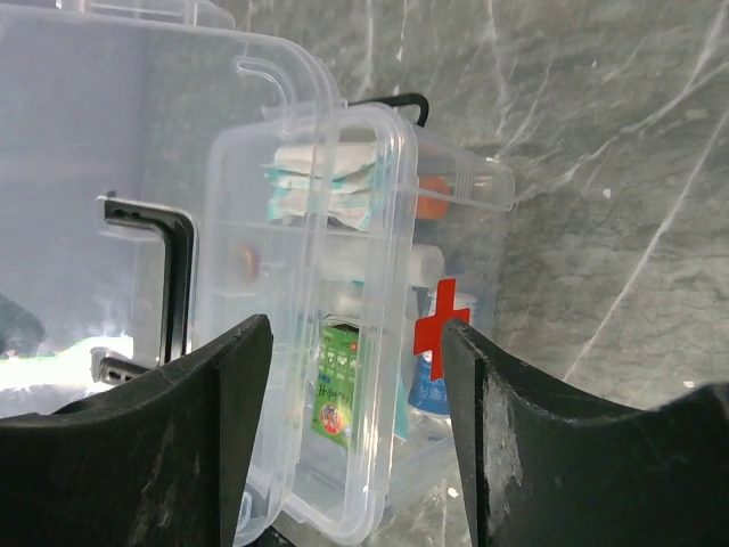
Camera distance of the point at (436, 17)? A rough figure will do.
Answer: 33 cm
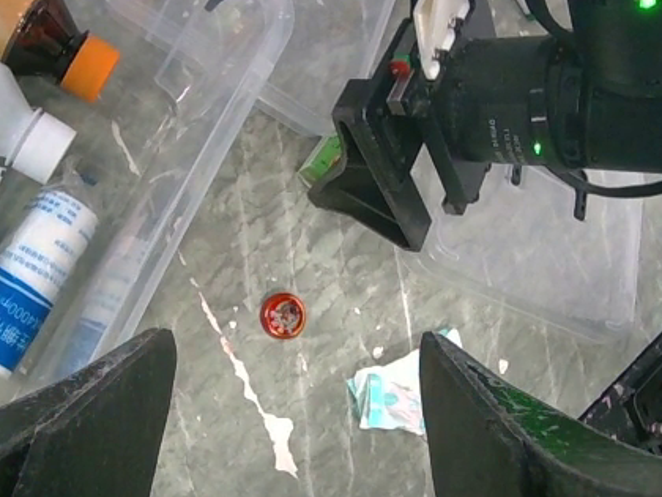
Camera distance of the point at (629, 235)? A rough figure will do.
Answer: 53 cm
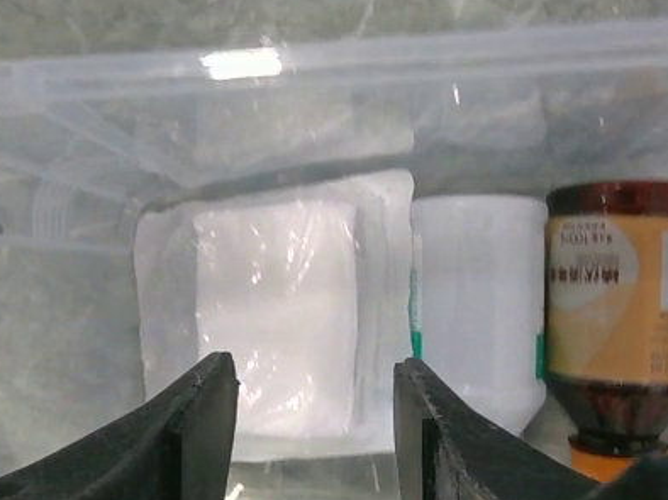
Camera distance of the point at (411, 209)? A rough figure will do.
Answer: 21 cm
